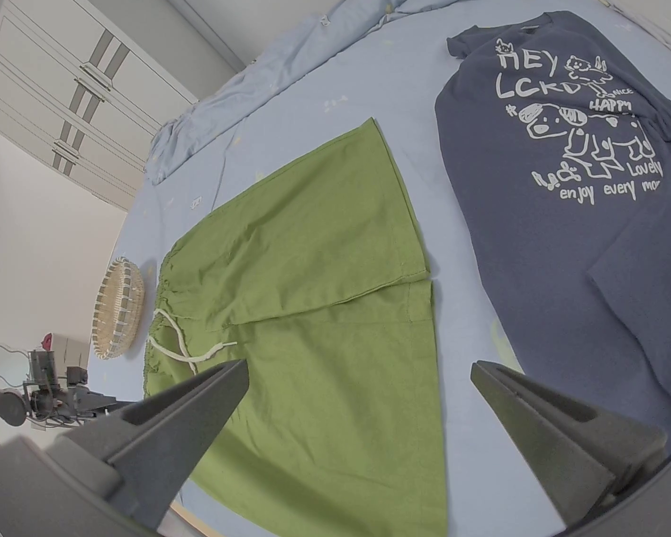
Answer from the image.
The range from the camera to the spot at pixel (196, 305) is 37.4 cm.
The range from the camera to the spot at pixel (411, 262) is 21.8 cm.
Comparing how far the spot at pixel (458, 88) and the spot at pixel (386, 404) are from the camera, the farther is the spot at pixel (458, 88).
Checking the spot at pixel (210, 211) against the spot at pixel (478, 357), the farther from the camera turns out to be the spot at pixel (210, 211).
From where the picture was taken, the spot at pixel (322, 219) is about 29.9 cm away.
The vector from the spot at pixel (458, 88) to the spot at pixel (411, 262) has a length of 23.3 cm.
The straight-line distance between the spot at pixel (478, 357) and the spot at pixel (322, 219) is 22.3 cm.
